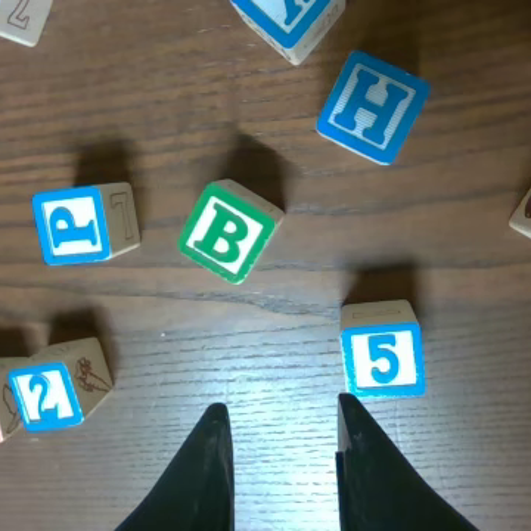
Along the gripper's own axes, the cube at [378, 98] is offset from the fingertips by 0.037 m right, 0.055 m up and 0.102 m forward.
Seen from the camera, the block at [233, 223] lies at a depth of 0.181 m.
The gripper is lined up with the block at [233, 223] once it moves 0.014 m left and 0.010 m up.
